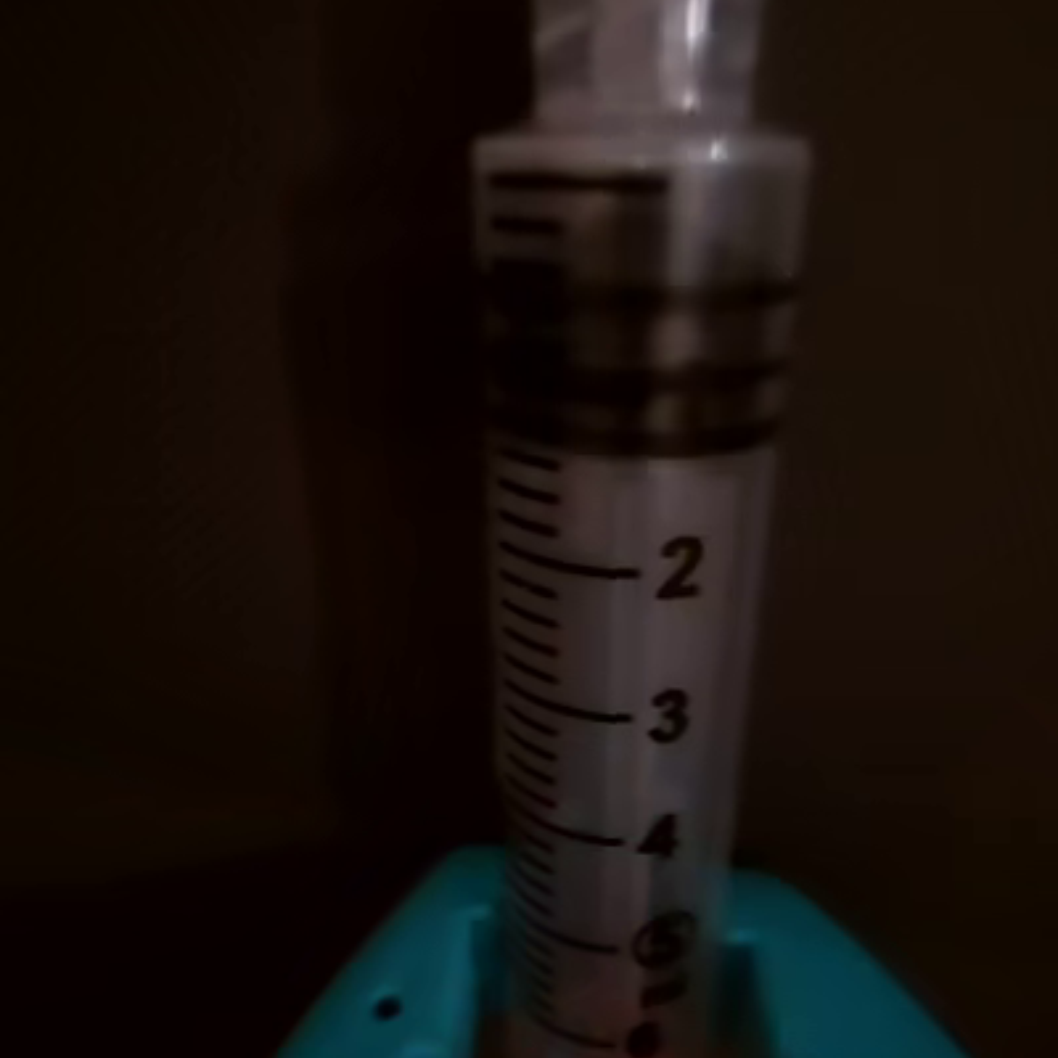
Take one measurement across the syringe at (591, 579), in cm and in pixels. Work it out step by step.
Actual span ≈ 2.5 cm
Edges: (493, 579), (757, 579)
Span in pixels = 757 - 493 = 264 px
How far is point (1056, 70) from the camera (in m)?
0.089
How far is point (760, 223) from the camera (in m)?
0.072
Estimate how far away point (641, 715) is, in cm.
8.7
